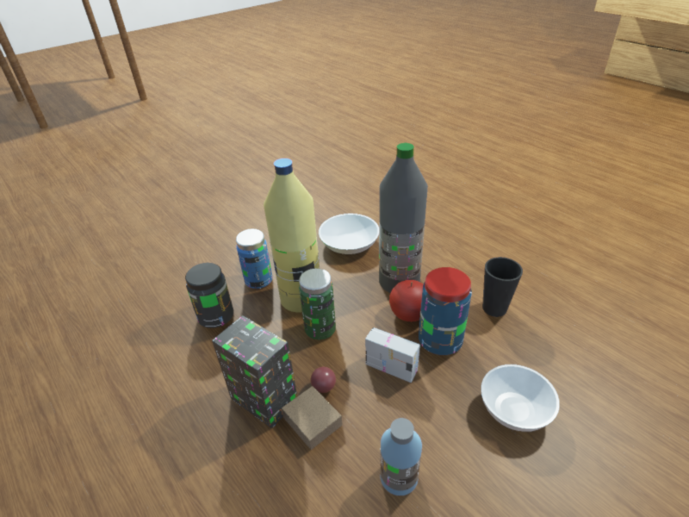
the surface at (194,469) depth (centimeters): 70.7
the bowl at (519,397) range from camera (centimeters): 77.4
camera-to-box at (312,417) distance (centimeters): 73.5
the bottle at (401,220) observed depth (centimeters): 86.2
front-most of the surface at (549,213), the surface at (397,327): surface at (397,327)
measured depth of the surface at (15,93) (centimeters): 194.5
lens-to-jar at (317,303) distance (centimeters): 82.6
